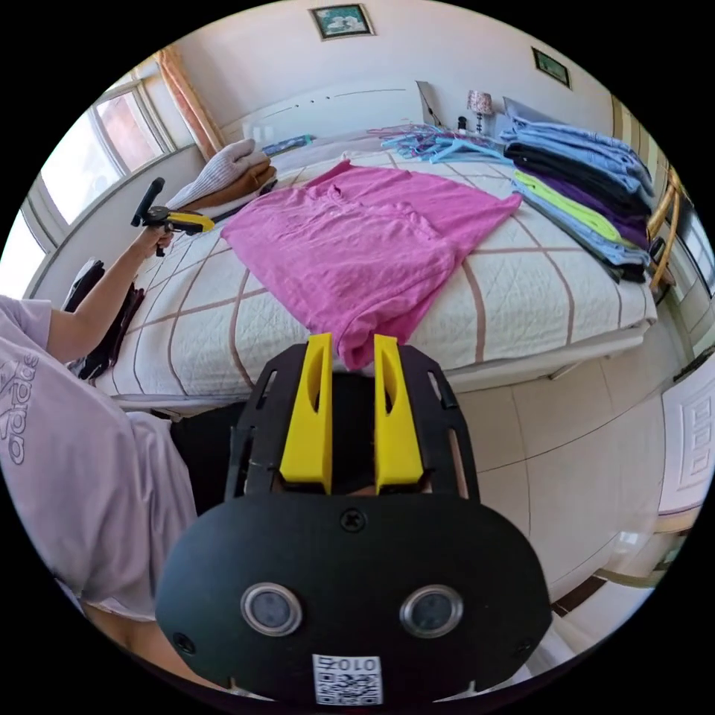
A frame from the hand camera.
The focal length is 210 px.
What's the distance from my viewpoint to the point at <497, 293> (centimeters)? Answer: 23.9 cm
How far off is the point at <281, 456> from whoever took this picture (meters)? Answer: 0.064 m
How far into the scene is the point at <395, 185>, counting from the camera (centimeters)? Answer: 39.8 cm
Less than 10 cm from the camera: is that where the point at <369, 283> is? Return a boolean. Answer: False
